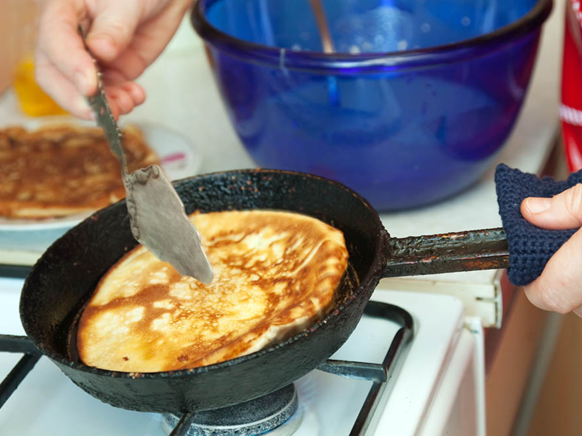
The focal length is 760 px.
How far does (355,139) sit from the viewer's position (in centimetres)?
88

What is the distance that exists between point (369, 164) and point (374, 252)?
0.24 m

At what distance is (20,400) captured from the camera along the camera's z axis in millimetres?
711

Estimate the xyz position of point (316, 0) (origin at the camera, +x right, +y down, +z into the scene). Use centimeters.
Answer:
(4, -30, 106)

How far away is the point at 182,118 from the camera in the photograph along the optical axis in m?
1.32

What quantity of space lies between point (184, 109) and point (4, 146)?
0.32m

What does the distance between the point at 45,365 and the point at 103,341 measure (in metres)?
0.13

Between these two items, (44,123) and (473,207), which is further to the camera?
(44,123)

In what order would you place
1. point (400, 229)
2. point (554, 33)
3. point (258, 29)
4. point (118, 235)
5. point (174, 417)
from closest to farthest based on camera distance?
point (174, 417) → point (118, 235) → point (400, 229) → point (258, 29) → point (554, 33)

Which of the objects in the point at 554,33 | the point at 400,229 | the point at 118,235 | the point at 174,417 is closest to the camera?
the point at 174,417

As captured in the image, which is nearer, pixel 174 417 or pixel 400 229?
pixel 174 417

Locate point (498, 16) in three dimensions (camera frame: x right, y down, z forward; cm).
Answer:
(30, -29, 109)

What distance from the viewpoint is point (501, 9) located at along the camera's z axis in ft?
3.55

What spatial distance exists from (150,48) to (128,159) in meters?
0.18

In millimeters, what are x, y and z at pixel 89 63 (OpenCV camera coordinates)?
(-205, -158, 780)

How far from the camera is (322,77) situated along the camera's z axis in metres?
0.83

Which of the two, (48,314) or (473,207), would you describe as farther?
(473,207)

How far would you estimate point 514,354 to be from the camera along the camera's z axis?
3.32 feet

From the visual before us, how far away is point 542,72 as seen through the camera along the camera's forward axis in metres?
1.34

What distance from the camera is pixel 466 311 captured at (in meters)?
0.82

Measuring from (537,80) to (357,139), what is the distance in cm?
57

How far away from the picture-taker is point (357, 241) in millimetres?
746

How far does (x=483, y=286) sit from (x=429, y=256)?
0.21 m
